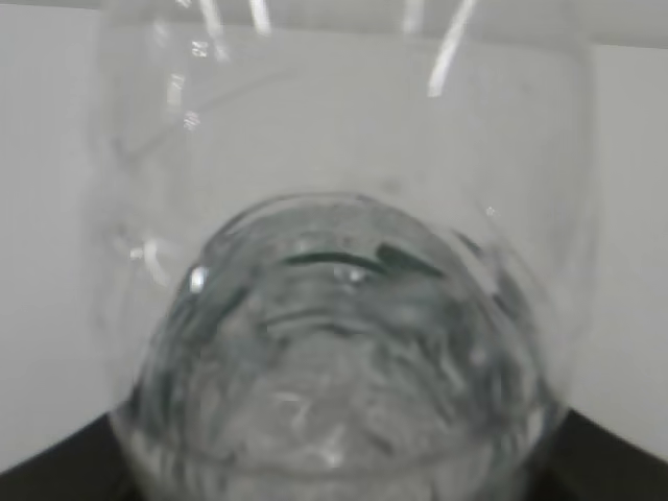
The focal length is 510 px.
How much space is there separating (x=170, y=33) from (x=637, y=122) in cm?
31.2

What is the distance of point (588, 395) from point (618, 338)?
29 millimetres

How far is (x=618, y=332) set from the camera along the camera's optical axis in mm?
186

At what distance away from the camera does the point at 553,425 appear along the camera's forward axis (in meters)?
0.076

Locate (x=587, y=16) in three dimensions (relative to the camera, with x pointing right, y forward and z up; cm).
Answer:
(18.4, 37.9, 15.8)

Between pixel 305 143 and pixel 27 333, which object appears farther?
pixel 305 143

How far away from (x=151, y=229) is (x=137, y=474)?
18.0 cm

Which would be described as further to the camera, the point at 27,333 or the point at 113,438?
the point at 27,333

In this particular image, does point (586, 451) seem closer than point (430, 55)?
Yes

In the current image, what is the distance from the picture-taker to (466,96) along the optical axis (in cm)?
31.7

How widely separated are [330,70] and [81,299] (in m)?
0.220

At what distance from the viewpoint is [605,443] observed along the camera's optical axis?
0.233 feet

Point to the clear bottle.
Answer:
(346, 313)

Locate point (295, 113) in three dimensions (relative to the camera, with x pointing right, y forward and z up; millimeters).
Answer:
(-24, 304, 70)

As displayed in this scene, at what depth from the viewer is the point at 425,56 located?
0.356m

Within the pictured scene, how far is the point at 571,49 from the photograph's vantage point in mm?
361

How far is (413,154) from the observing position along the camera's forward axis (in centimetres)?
27.2

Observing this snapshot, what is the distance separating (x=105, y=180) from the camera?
250 millimetres
